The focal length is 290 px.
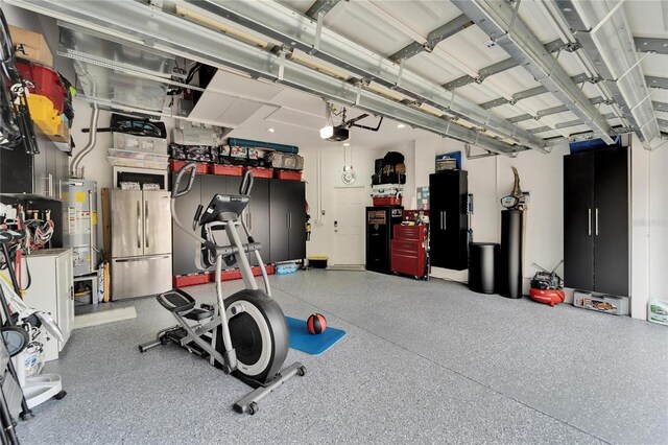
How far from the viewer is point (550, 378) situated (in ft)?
7.89

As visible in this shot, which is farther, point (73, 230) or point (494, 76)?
point (73, 230)

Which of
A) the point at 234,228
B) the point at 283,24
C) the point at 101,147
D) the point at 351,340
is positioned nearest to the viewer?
the point at 283,24

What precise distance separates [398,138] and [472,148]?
153 centimetres

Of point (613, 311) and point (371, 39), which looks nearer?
point (371, 39)

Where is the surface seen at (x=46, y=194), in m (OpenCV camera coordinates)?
(-2.88, -0.28, 2.86)

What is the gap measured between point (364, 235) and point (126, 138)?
5.42 metres

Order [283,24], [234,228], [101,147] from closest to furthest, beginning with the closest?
1. [283,24]
2. [234,228]
3. [101,147]

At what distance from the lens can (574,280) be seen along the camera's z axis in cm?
441

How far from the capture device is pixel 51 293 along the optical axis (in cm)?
266

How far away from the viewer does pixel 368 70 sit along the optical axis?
7.15ft

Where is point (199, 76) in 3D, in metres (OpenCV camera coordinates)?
(-1.93, -2.09, 4.10)

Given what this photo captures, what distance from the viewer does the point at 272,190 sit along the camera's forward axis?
21.8ft

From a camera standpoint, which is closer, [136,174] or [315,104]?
[315,104]

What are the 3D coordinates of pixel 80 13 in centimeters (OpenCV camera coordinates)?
(-141, -116, 159)

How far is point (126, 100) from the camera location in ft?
13.6

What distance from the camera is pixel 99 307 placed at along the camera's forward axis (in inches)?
167

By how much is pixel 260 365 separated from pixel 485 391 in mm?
1772

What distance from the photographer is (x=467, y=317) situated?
3.90m

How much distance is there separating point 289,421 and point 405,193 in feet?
19.0

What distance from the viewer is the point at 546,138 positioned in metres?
4.54

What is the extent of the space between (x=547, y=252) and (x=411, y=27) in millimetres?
4651

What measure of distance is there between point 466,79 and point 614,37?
38.9 inches
